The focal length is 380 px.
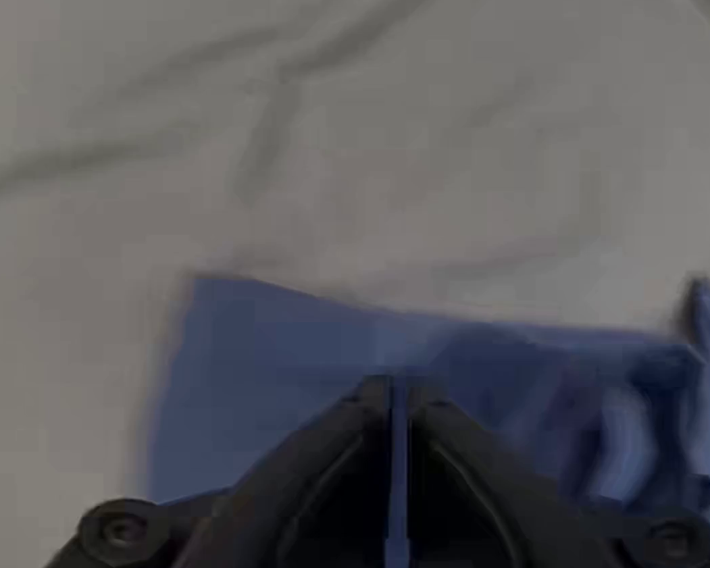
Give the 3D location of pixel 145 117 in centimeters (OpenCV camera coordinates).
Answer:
(-11.9, -8.5, 18.0)

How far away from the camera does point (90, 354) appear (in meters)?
0.144

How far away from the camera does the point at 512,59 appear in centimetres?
22.1

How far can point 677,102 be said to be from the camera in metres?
0.232

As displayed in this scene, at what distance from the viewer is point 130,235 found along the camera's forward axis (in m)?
0.157

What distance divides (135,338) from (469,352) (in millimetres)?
137

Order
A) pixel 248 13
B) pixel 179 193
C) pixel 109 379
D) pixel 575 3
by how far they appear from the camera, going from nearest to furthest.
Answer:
pixel 109 379
pixel 179 193
pixel 248 13
pixel 575 3

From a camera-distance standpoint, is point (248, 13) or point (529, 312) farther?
point (248, 13)

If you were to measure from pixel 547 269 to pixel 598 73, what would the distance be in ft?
0.650

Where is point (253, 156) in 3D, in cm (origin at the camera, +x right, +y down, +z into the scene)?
(-5.0, -6.0, 17.6)

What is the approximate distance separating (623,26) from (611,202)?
10.75 inches

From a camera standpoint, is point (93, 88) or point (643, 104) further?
point (643, 104)

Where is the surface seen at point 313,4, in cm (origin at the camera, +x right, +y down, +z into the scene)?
(-3.6, -19.8, 22.6)

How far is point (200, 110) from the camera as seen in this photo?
183mm

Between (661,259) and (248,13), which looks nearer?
(661,259)

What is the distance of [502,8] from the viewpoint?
0.248m

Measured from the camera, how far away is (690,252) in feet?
0.585

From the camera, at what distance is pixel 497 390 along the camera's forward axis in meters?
0.147

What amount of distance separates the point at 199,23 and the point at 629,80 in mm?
345

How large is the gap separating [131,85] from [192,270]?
13.3cm

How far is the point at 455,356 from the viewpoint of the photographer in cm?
15.1

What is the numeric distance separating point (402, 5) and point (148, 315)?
0.874ft

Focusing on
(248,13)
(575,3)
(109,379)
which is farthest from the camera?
(575,3)
